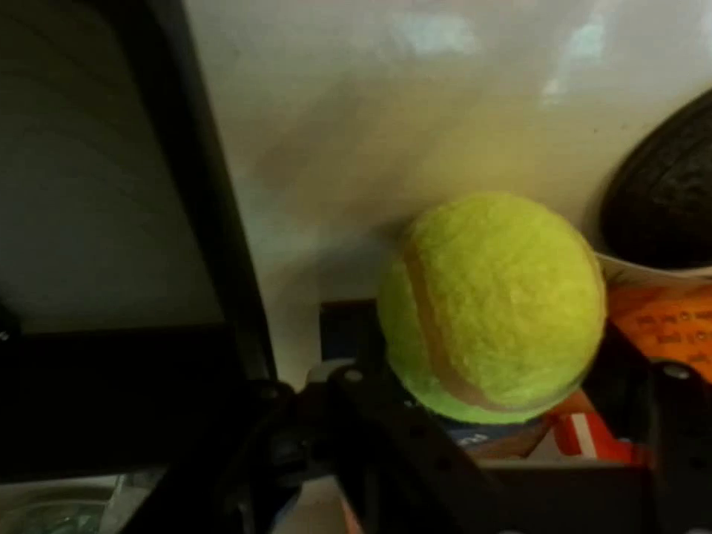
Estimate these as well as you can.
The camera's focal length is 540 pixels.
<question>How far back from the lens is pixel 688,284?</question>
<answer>Its depth is about 20.0 cm.</answer>
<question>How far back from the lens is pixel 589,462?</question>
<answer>Its depth is about 9.7 cm.</answer>
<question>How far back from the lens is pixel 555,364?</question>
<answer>Its depth is about 12.5 cm.</answer>
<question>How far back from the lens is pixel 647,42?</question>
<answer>Its depth is about 11.2 cm.</answer>
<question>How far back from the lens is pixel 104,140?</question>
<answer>Its depth is about 12.7 cm.</answer>
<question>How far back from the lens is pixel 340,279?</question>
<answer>Its depth is about 18.0 cm.</answer>
